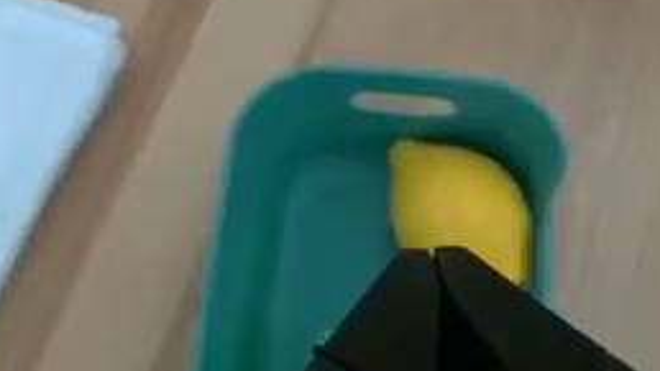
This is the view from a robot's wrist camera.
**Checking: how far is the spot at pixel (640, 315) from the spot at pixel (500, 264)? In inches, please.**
2.5 in or so.

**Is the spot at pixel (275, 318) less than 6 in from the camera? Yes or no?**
no

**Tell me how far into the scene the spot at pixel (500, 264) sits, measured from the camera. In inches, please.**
Estimated at 10.4 in.

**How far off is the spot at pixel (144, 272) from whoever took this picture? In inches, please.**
Depth: 12.0 in.

